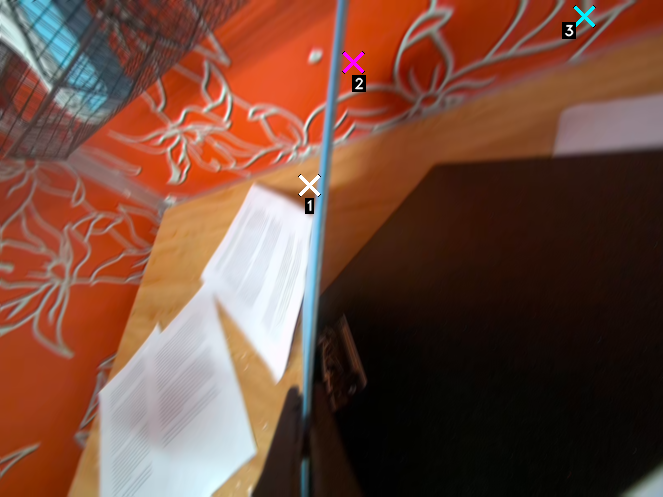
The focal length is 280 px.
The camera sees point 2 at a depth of 375mm.
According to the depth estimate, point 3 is 316mm from the camera.
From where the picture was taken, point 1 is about 481mm away.
